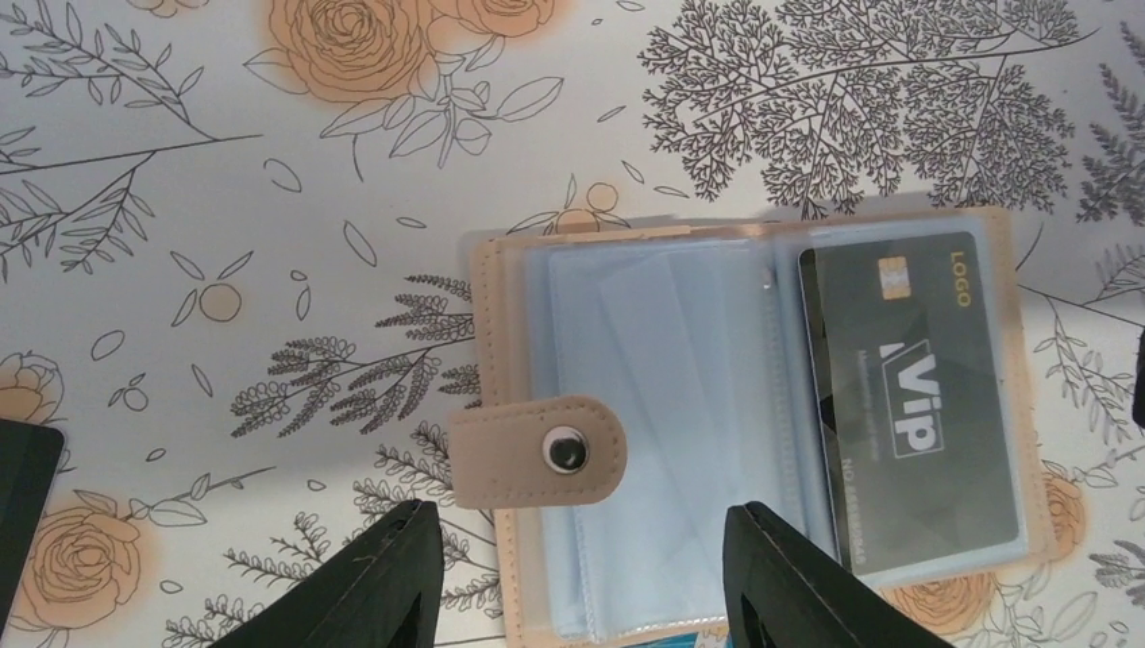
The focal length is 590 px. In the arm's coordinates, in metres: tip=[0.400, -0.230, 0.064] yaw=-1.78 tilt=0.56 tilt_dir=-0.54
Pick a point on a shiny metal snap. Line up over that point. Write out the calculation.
Shiny metal snap: at (566, 446)
Spot straight below the gripper: (565, 506)
Error right in the image ≈ 0.000 m
Error up in the image ≈ 0.012 m
Image right, in the arm's axes = (cos(yaw), sin(yaw)) = (cos(-1.78), sin(-1.78)) = (-0.208, -0.978)
Image up, in the arm's axes = (-sin(yaw), cos(yaw)) = (0.978, -0.208)
Move = error right * image right + error up * image up = 0.000 * (-0.208, -0.978) + 0.012 * (0.978, -0.208) = (0.012, -0.002) m
New position = tip + move = (0.400, -0.230) + (0.012, -0.002) = (0.412, -0.232) m
Length of the move = sqrt(0.012^2 + (-0.002)^2) = 0.012 m
Lined up to begin with (within 0.02 m)? 0.012 < 0.02, so yes
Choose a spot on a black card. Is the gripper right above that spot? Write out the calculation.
Black card: at (924, 502)
Spot straight below the gripper: (565, 506)
Error right in the image ≈ 0.100 m
Error up in the image ≈ -0.008 m
Image right, in the arm's axes = (cos(yaw), sin(yaw)) = (cos(-1.78), sin(-1.78)) = (-0.208, -0.978)
Image up, in the arm's axes = (-sin(yaw), cos(yaw)) = (0.978, -0.208)
Move = error right * image right + error up * image up = 0.100 * (-0.208, -0.978) + (-0.008) * (0.978, -0.208) = (-0.029, -0.096) m
New position = tip + move = (0.400, -0.230) + (-0.029, -0.096) = (0.371, -0.326) m
Length of the move = sqrt((-0.029)^2 + (-0.096)^2) = 0.100 m
Lined up (within 0.02 m)? 0.100 >= 0.02, so no
